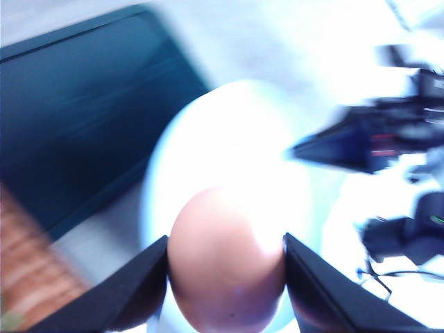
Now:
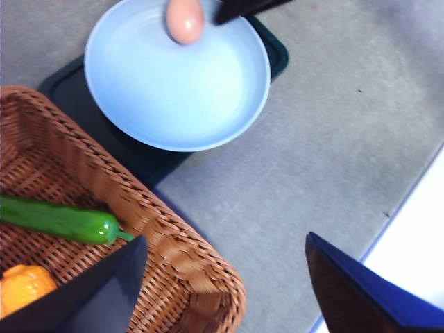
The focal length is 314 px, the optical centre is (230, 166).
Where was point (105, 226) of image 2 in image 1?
out of view
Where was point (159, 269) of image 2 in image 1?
out of view
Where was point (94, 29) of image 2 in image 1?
out of view
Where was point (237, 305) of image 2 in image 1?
out of view
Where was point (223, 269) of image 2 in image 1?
out of view
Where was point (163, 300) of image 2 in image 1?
out of view
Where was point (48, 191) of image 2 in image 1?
out of view
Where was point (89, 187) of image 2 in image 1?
out of view
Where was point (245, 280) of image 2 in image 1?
out of view
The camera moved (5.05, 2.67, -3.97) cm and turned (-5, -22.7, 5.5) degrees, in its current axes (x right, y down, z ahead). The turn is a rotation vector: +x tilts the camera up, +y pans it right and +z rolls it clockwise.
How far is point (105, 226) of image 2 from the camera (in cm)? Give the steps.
Match in image 1: out of view, so can't triangulate
Estimated depth ≈ 28.2 cm
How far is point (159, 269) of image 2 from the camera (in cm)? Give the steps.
Match in image 1: out of view, so can't triangulate
Estimated depth ≈ 31.5 cm
